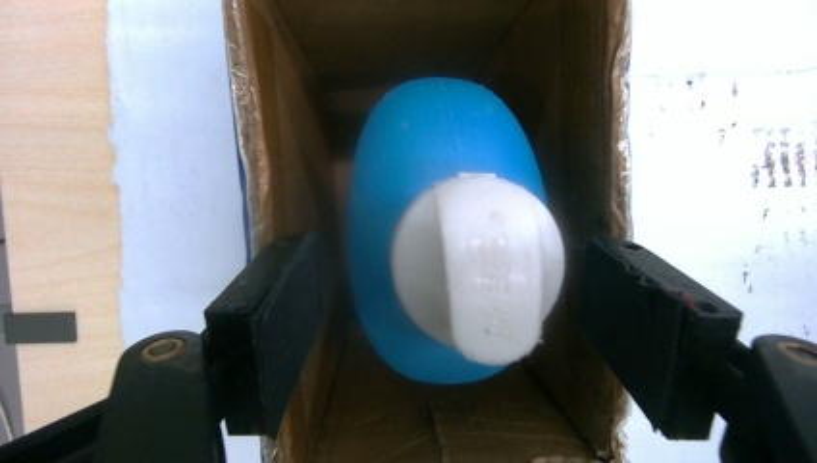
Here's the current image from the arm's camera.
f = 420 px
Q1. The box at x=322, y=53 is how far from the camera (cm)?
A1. 18.8

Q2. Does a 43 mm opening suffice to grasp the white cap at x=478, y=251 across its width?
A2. yes

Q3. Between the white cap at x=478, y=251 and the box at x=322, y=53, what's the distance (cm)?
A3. 15.3

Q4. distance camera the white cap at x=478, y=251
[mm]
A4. 71

